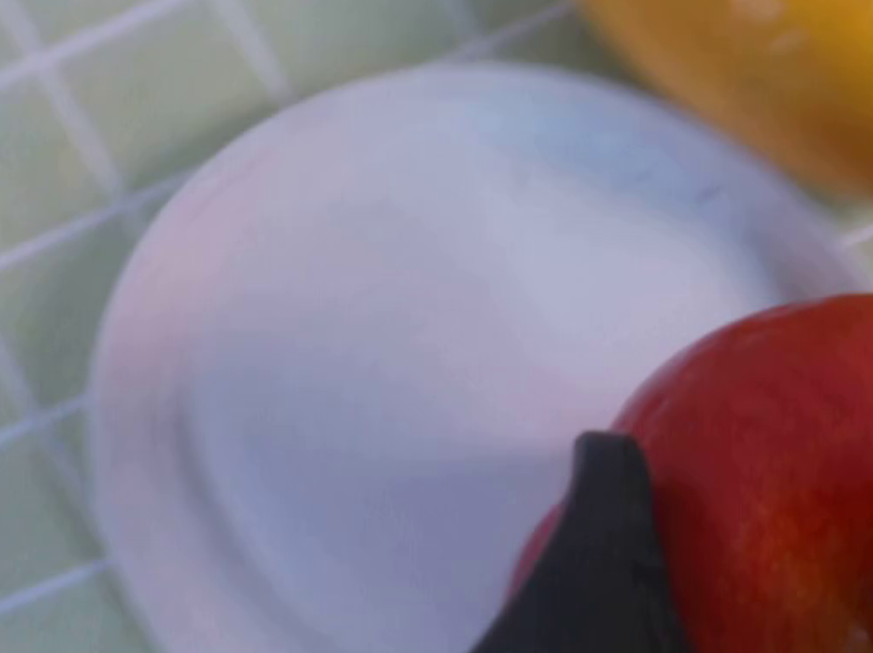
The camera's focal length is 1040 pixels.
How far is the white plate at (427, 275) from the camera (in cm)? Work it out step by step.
Actual size ≈ 16.1 cm
Opposite edges: (134, 599), (660, 107)
Size in the image = sqrt((660 - 134)^2 + (599 - 107)^2) = 720 px
Depth = focal length * actual size / size in the image = 1040 * 16.1 / 720 = 23.3 cm
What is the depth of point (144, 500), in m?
0.24
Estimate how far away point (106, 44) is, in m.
0.25
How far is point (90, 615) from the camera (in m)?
0.26
